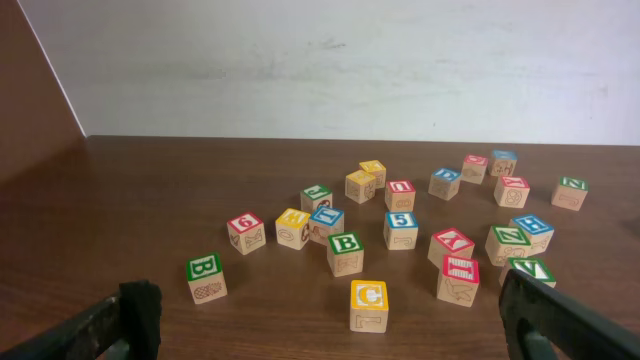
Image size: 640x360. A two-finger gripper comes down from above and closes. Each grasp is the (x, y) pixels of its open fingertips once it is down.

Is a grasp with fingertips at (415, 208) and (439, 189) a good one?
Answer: No

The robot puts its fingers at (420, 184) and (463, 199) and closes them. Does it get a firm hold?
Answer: Yes

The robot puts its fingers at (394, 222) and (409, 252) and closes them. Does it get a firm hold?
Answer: Yes

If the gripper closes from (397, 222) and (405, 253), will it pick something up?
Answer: Yes

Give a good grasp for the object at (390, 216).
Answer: [[374, 236], [423, 236]]

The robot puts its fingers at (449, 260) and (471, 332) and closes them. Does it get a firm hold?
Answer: No

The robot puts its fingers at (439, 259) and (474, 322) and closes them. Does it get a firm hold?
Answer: No

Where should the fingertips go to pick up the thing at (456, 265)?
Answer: [[424, 279], [485, 294]]

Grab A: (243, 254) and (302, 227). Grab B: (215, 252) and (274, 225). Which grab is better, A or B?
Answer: B

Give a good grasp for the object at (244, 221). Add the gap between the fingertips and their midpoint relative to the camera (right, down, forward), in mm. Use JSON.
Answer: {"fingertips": [[225, 249], [268, 229]], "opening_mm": 54, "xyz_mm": [-83, 67, 370]}

